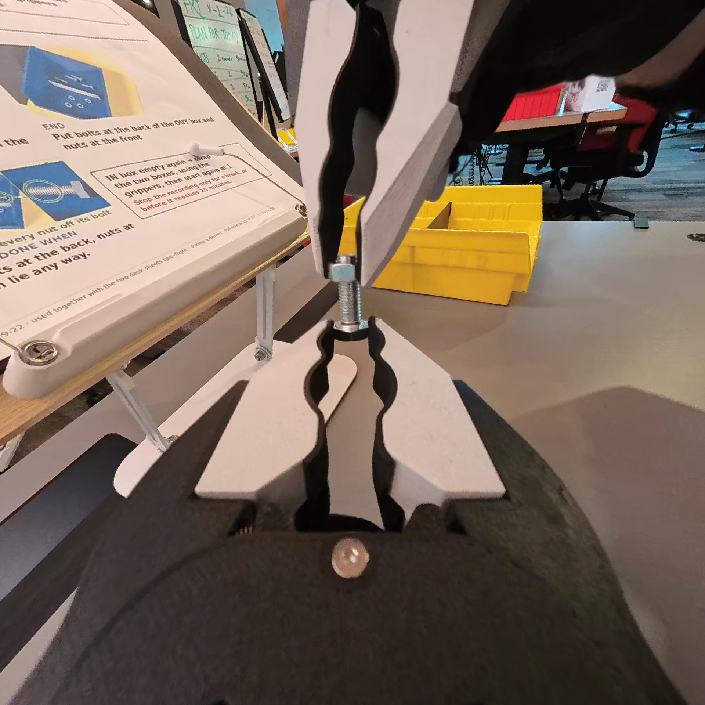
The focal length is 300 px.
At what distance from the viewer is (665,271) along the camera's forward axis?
1.367 ft

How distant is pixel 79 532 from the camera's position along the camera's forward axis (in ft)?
0.80

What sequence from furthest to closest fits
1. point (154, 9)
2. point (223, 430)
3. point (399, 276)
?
point (154, 9) → point (399, 276) → point (223, 430)

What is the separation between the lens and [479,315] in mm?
397

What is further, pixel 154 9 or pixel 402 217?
pixel 154 9

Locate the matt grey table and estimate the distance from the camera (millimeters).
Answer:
(572, 343), 335 millimeters

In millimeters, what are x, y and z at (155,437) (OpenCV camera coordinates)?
(-159, 69, 239)

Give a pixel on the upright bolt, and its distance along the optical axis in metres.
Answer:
(349, 305), 0.131 metres

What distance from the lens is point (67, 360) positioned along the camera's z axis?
12.6 centimetres

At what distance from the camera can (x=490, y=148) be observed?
404.7 cm

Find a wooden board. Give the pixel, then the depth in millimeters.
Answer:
[114,354], 153 millimeters

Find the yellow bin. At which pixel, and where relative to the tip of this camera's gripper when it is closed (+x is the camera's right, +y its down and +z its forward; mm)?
(477, 248), offset (153, -113, 212)

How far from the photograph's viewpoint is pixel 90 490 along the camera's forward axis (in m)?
0.27

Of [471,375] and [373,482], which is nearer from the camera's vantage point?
[373,482]

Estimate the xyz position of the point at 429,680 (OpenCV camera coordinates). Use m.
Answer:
(0.010, 0.042, 0.038)

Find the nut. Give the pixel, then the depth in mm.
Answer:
(342, 272), 123 mm

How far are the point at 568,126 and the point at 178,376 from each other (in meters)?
1.81

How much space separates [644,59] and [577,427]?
242 mm

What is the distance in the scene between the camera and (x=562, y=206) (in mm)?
2330

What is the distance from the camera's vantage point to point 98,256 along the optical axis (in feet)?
0.53

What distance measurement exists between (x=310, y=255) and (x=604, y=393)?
0.55 m

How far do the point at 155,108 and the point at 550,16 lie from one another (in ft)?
0.86
